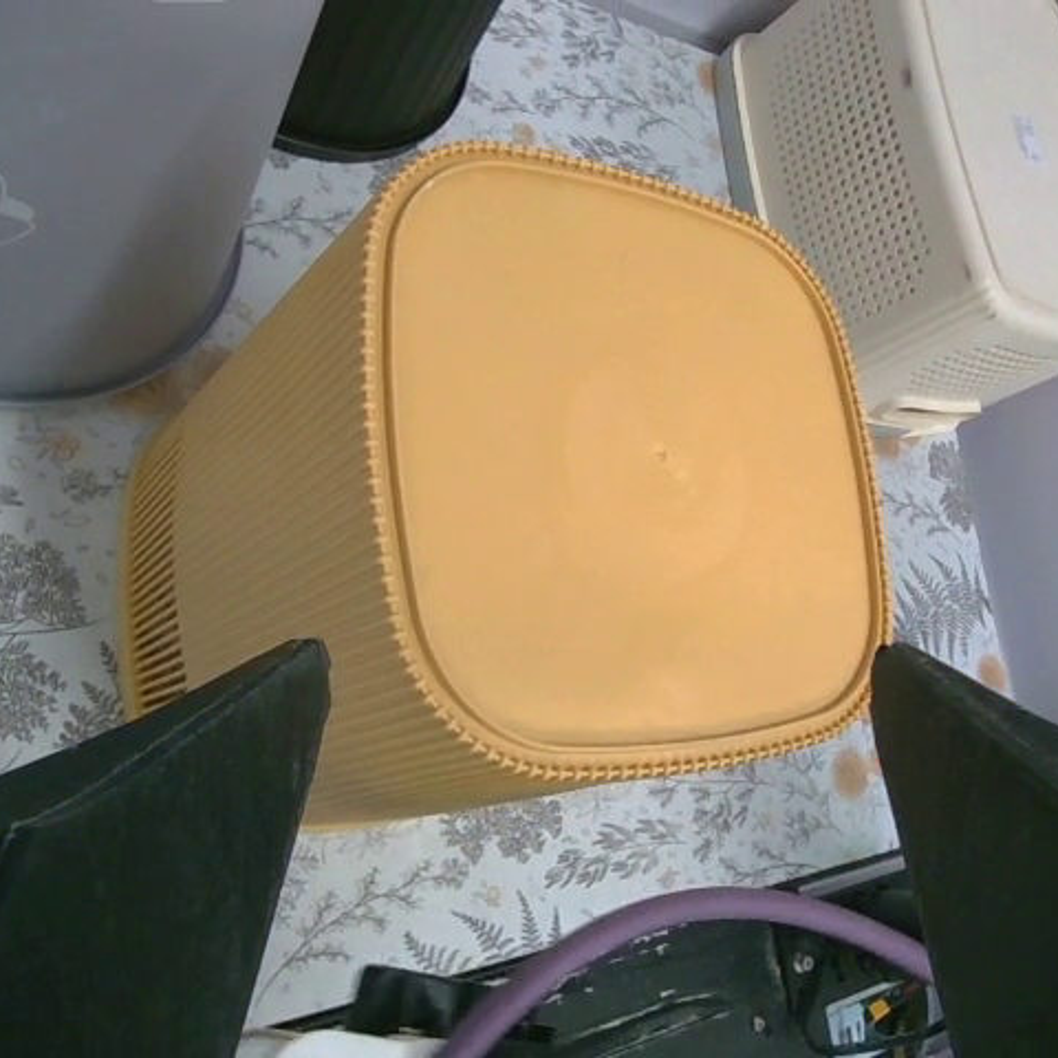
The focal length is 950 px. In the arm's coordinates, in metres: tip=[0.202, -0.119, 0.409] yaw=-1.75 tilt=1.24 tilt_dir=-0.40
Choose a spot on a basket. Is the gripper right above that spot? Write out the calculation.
Basket: at (510, 472)
Spot straight below the gripper: (163, 773)
Offset right in the picture ≈ 0.036 m
Offset up in the picture ≈ 0.073 m
Picture right, in the arm's axes = (cos(yaw), sin(yaw)) = (cos(-1.75), sin(-1.75)) = (-0.178, -0.984)
Picture up, in the arm's axes = (-sin(yaw), cos(yaw)) = (0.984, -0.178)
Move = offset right × picture right + offset up × picture up = 0.036 × (-0.178, -0.984) + 0.073 × (0.984, -0.178) = (0.065, -0.048) m
Goal = tip + move = (0.202, -0.119) + (0.065, -0.048) = (0.267, -0.167) m
Length of the move = √(0.065² + (-0.048)²) = 0.081 m
Lined up (within 0.02 m)? 0.081 ≥ 0.02, so no
